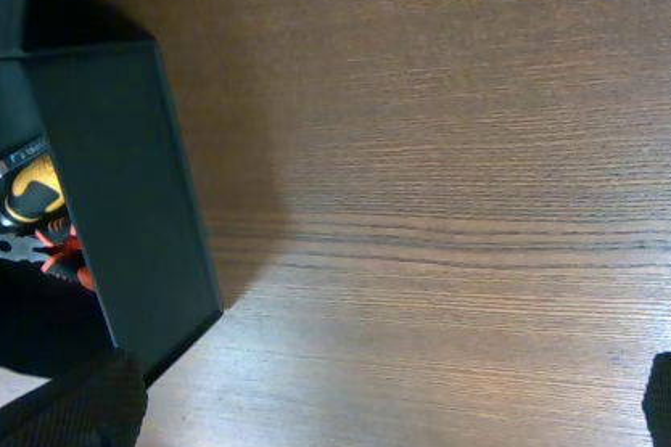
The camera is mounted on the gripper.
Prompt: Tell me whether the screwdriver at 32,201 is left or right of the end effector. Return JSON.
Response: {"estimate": "left"}

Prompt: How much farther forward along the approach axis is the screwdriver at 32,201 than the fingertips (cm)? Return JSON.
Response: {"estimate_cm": 22.1}

